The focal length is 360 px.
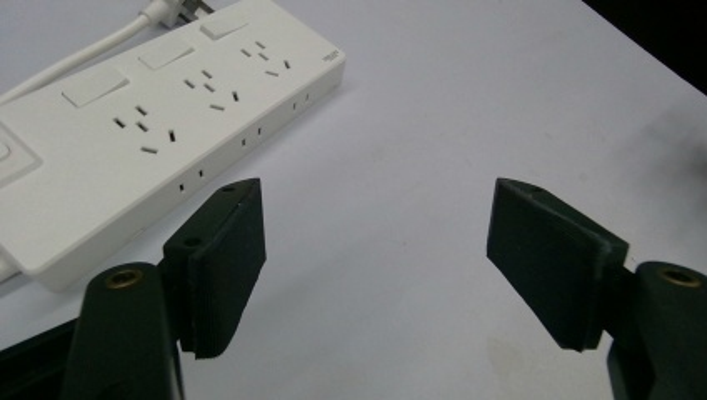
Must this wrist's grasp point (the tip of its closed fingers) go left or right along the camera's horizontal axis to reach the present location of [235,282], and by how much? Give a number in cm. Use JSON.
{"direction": "left", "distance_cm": 3.7}

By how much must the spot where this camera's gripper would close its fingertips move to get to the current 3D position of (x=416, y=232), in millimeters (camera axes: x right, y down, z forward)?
(28, 17, 107)

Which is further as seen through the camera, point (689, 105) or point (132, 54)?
point (689, 105)

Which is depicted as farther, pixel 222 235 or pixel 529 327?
pixel 529 327

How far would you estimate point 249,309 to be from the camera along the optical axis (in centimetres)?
17.7

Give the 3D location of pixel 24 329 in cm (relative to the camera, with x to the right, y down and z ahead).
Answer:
(-14.1, 5.5, 15.3)

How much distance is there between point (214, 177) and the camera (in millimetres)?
204

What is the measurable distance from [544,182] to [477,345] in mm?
139

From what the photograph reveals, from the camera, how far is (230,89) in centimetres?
21.2

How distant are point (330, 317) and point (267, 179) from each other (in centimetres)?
8.7

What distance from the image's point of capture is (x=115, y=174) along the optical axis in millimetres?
171

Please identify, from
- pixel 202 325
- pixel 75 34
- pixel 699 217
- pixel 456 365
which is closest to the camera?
pixel 202 325

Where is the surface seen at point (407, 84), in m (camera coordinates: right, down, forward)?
(0.042, -0.091, 0.284)

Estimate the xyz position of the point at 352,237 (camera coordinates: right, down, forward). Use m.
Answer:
(-0.001, 0.021, 0.207)

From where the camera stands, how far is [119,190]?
0.550ft

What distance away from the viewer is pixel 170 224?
18.9 centimetres

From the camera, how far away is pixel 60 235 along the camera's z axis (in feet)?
0.501

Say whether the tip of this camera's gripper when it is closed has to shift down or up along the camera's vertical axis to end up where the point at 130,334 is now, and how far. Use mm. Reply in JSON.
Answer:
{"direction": "down", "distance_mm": 19}

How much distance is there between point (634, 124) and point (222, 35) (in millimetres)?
363

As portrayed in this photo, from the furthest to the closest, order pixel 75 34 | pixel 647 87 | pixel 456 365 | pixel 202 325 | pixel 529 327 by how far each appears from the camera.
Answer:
1. pixel 647 87
2. pixel 75 34
3. pixel 529 327
4. pixel 456 365
5. pixel 202 325

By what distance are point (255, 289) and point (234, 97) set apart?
110 millimetres

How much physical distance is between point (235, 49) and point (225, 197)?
17.0 cm

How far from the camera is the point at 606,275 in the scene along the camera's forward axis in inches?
2.84

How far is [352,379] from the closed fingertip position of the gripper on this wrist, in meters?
0.104

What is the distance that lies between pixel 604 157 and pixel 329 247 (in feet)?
0.826

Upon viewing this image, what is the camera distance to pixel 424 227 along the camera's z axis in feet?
0.727
